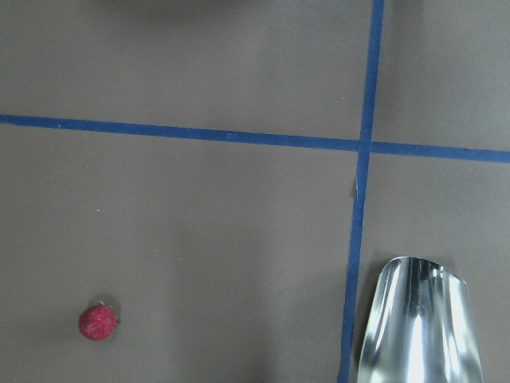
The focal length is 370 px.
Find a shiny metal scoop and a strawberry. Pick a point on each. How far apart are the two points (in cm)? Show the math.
Shiny metal scoop: pixel (420, 339), depth ≈ 31.0 cm
Strawberry: pixel (98, 322), depth ≈ 32.3 cm
Difference across the image ≈ 27.7 cm
Depth difference = 32.3 − 31.0 = 1.3 cm
Total distance = √(difference across the image² + depth difference²) = √(27.7² + 1.3²) = 27.7 cm
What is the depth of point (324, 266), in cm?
33.1
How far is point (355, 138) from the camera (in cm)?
32.8
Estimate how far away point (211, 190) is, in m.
0.340
